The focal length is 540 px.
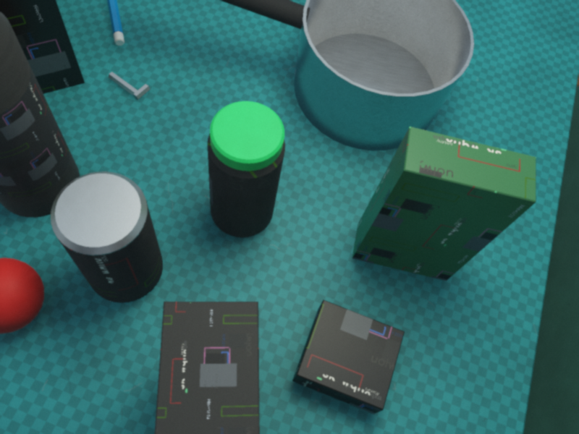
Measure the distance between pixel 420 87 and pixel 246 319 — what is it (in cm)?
39.9

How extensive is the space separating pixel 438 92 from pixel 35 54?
38.3 centimetres

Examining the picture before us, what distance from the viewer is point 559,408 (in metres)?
0.60

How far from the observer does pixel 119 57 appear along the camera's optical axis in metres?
0.59

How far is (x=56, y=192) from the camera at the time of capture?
18.96 inches

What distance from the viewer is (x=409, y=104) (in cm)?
50.1

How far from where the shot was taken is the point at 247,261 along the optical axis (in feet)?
1.65

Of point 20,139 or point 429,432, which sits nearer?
point 20,139

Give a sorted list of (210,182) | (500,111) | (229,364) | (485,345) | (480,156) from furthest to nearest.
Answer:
(500,111) → (485,345) → (210,182) → (480,156) → (229,364)

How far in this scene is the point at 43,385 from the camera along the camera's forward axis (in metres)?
0.44

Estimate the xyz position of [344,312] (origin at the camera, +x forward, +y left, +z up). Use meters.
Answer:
(0.460, -0.047, -0.081)

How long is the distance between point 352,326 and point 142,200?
20.3 cm

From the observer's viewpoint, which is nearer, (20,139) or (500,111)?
(20,139)

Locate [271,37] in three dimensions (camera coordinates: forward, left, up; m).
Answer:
(0.627, 0.021, 0.209)

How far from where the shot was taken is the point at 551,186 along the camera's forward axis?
0.58 meters

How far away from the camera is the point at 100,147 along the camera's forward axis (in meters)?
0.54

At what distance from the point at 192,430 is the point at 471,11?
613 millimetres

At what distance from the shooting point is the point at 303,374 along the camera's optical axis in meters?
0.43

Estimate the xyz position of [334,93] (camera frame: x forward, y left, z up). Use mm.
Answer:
(514, -43, 118)

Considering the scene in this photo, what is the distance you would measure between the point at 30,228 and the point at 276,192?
23.1 centimetres

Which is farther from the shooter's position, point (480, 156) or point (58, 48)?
point (58, 48)

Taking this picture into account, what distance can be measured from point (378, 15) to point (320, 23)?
7.2 centimetres

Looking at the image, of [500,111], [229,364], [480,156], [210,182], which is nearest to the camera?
[229,364]
